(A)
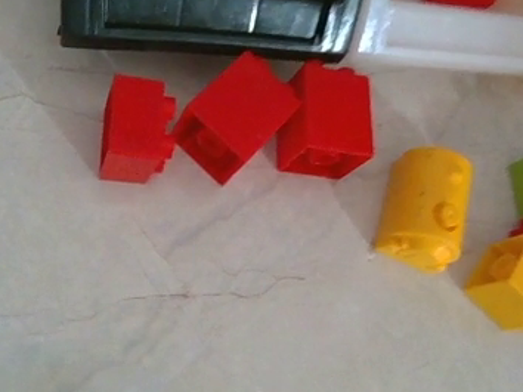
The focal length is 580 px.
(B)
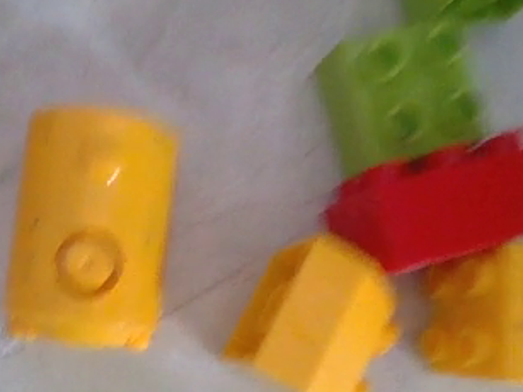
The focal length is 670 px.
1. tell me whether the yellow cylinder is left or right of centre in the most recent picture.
left
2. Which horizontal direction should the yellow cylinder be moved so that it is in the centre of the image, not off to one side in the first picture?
left
